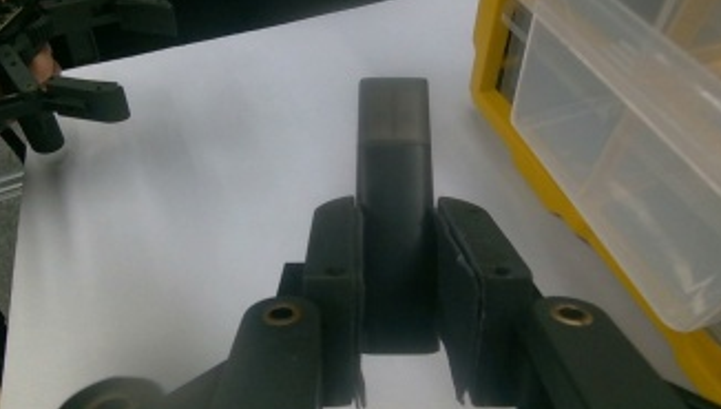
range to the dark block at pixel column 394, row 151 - 11 cm.
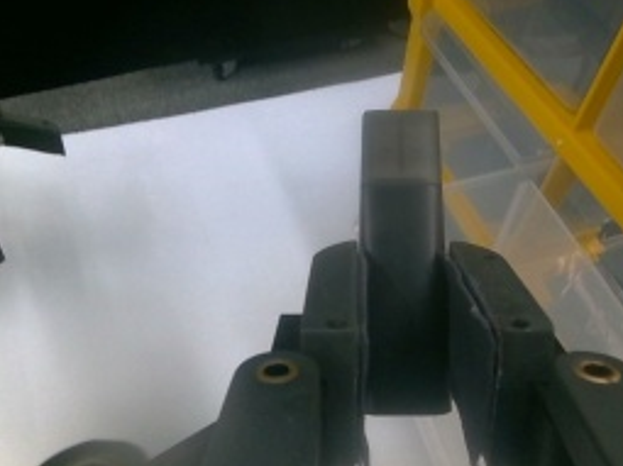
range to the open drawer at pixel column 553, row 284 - 22 cm.
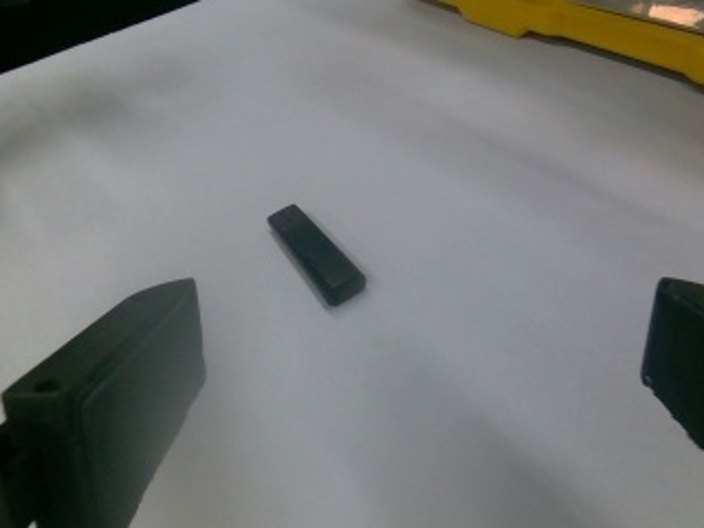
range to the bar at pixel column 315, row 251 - 21 cm.
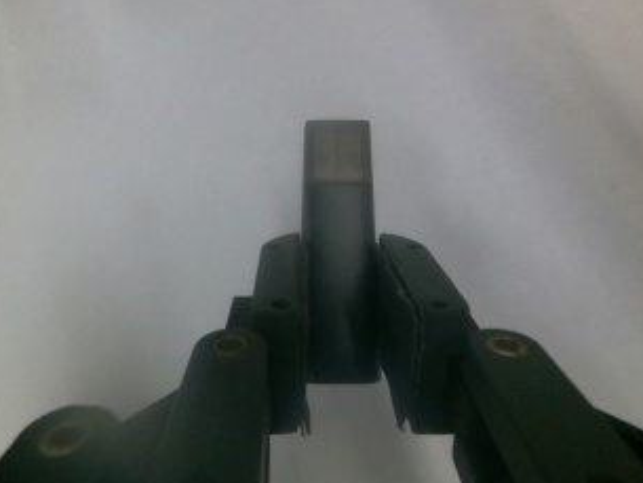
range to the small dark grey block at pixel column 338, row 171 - 10 cm.
